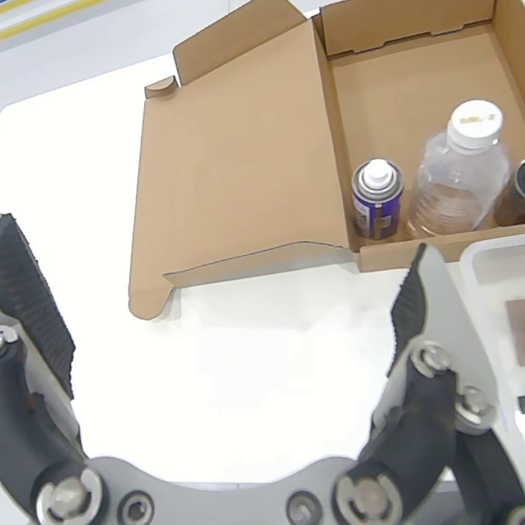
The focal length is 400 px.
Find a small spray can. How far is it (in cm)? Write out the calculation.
Location: (378, 184)
Opposite edges: (354, 201), (400, 196)
Apparent span = √((400 − 354)² + (201 − 196)²) = 46 px
Physical span ≈ 3.9 cm
Distance = focal length × physical span ÷ apparent span = 400 × 3.9 ÷ 46 = 33.9 cm
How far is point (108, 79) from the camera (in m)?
0.657
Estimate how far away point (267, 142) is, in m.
0.458
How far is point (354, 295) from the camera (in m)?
0.410
